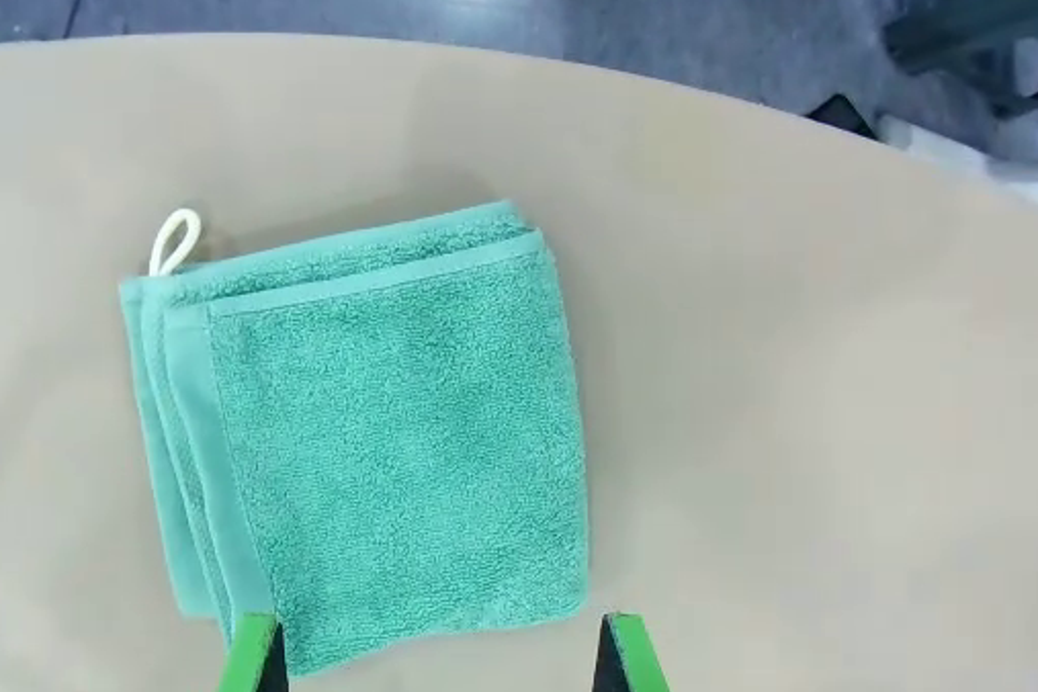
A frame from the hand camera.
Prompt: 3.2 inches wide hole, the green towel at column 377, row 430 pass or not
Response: no

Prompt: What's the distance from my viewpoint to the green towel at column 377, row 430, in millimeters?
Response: 297 millimeters

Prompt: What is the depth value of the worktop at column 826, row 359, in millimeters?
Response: 293 millimeters

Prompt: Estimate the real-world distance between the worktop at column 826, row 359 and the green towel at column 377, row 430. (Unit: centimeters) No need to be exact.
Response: 20 centimeters

